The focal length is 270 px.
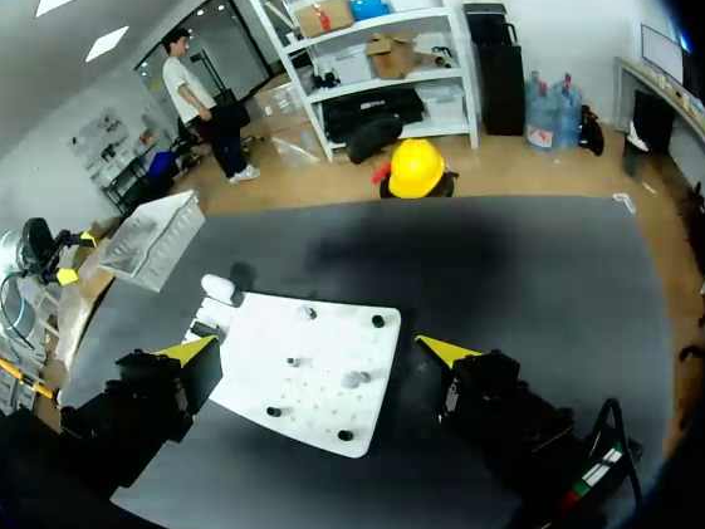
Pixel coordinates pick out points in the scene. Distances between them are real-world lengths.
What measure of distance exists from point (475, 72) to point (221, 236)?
200.0cm

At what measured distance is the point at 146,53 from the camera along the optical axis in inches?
89.09

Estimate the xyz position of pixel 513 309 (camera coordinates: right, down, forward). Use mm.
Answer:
(171, 50, 243)

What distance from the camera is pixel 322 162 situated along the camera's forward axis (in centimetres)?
207.3

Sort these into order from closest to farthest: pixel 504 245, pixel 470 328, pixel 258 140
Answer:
pixel 470 328 → pixel 504 245 → pixel 258 140

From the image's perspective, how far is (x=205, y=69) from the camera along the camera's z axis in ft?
9.540

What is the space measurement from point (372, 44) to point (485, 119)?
0.980 metres

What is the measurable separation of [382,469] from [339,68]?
1915mm

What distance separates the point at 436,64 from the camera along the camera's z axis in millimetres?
1300

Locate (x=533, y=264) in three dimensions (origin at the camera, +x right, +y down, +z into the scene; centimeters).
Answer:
(21.6, 0.3, 26.3)

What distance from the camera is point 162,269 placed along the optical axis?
0.451m

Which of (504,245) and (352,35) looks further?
(352,35)

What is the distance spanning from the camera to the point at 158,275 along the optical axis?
443mm

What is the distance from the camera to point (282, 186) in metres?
2.032

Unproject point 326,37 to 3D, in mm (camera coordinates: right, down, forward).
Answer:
(-123, -1415, 1205)

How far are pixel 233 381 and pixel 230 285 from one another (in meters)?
0.130

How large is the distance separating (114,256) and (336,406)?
0.755 meters

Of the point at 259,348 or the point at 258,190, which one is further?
the point at 258,190

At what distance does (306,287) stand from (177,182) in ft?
13.046

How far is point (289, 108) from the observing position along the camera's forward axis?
1712 millimetres

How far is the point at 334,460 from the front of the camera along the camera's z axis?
0.666 ft

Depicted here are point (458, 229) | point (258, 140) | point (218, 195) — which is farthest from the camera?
point (258, 140)
